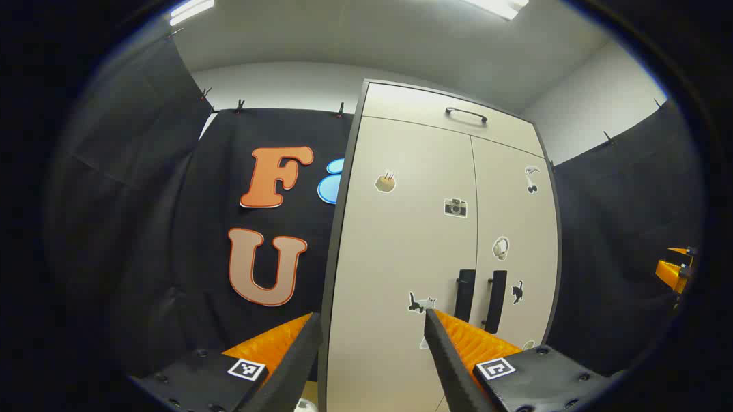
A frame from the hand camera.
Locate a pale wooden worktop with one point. I don't see a pale wooden worktop.
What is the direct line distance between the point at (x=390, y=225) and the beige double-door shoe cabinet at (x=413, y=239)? A straight line from the point at (x=390, y=225) to the beige double-door shoe cabinet at (x=413, y=239) would be 0.047 m long.
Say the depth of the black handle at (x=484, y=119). The distance between the lens and the black handle at (x=484, y=119) is 0.457 m.
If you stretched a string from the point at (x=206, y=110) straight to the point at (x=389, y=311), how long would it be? The actual distance between the point at (x=206, y=110) and the point at (x=389, y=311) is close to 1.164 m.
